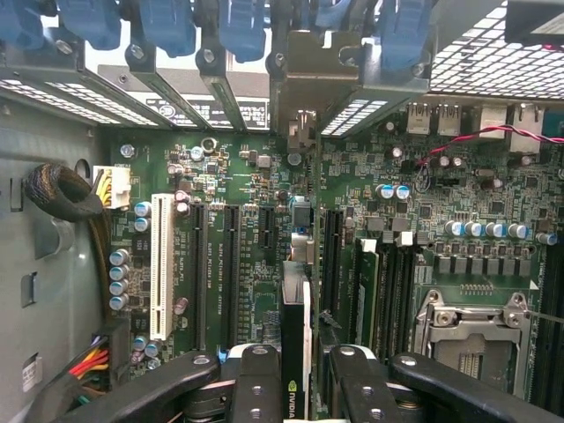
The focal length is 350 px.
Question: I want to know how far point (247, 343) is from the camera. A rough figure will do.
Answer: ~218 mm

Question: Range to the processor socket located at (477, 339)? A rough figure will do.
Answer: ~221 mm

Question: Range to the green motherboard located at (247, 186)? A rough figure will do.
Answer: ~211 mm

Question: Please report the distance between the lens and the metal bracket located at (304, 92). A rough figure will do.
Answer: ~117 mm

